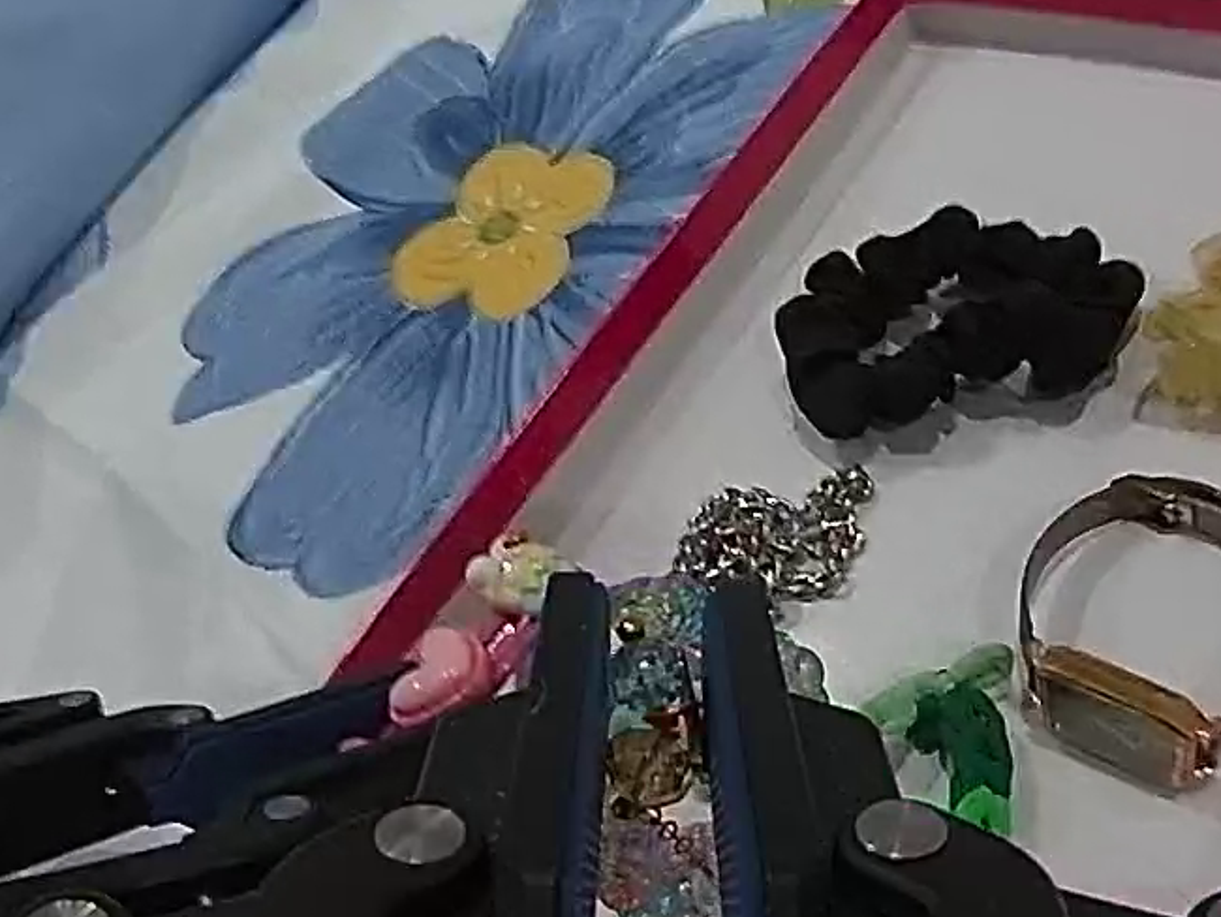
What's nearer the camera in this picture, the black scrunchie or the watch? The watch
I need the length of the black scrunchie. 8.8 centimeters
